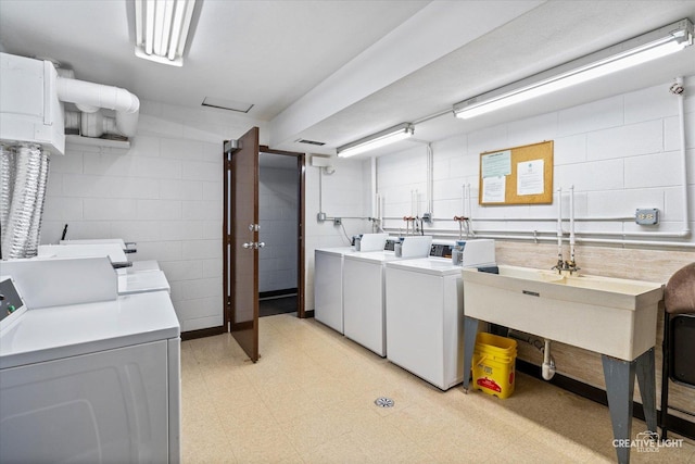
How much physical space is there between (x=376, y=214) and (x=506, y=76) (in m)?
2.62

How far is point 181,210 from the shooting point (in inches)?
140

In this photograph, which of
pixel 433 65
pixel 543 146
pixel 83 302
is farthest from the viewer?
pixel 543 146

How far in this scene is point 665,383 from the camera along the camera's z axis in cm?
195

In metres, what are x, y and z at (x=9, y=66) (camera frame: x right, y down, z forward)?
(-1.74, -0.85, 1.68)

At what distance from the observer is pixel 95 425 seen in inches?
42.8

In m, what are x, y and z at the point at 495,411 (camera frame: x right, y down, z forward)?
(1.02, 1.23, 2.25)

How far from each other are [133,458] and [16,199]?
142cm

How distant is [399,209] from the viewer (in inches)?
164

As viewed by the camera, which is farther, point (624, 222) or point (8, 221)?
point (624, 222)

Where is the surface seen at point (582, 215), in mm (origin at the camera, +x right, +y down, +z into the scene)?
(1775, -123, 2469)

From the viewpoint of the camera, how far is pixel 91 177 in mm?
3107

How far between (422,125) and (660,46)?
1680mm

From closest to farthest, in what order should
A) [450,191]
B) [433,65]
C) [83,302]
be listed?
[83,302] < [433,65] < [450,191]

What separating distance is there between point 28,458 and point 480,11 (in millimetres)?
2473

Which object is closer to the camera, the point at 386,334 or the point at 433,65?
the point at 433,65

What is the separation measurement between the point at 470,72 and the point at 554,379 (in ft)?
7.84

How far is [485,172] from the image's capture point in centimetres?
310

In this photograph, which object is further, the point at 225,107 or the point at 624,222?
the point at 225,107

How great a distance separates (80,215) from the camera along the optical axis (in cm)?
306

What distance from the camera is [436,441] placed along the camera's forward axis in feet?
6.37

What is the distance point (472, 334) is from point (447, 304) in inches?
10.9

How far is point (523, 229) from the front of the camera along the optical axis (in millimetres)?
2836
